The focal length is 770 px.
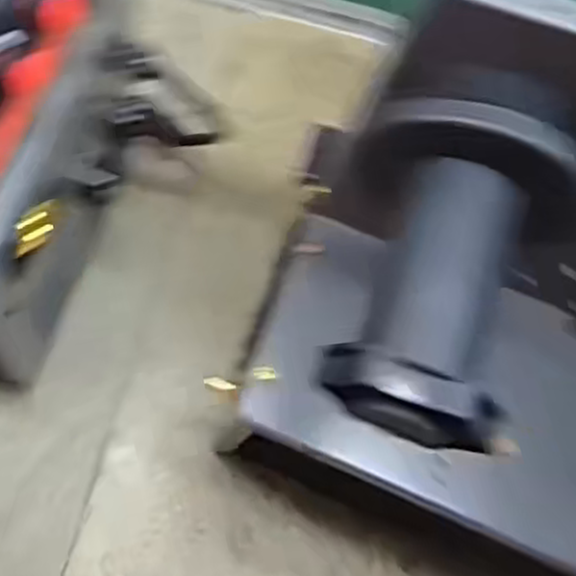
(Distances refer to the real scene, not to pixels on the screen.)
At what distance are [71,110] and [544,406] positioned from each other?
34.7 centimetres

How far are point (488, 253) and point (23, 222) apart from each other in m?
0.248

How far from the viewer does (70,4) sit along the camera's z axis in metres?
0.394

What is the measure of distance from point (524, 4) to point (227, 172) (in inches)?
18.15

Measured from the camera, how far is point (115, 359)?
2.216ft

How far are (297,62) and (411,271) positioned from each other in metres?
0.474

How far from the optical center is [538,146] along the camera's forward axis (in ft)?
1.125

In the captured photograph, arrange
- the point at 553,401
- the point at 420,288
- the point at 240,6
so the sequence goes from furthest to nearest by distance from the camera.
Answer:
the point at 240,6 > the point at 553,401 > the point at 420,288

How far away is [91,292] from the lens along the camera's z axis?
677mm

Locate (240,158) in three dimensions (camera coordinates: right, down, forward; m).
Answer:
(-0.048, -0.131, 0.761)

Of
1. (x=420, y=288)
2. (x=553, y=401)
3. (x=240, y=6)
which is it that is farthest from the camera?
(x=240, y=6)

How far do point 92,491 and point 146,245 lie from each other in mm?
212

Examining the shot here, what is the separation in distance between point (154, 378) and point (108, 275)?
10.5 centimetres

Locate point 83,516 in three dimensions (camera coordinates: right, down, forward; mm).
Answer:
(-163, 175, 620)

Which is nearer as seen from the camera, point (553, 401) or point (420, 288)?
point (420, 288)

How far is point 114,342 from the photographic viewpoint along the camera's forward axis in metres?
0.678

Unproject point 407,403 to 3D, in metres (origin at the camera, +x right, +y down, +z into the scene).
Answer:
(0.043, 0.042, 0.326)

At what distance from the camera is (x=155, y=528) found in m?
0.622

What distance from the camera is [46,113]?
0.418 metres

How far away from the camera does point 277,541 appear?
64.4cm

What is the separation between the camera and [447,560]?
650 millimetres
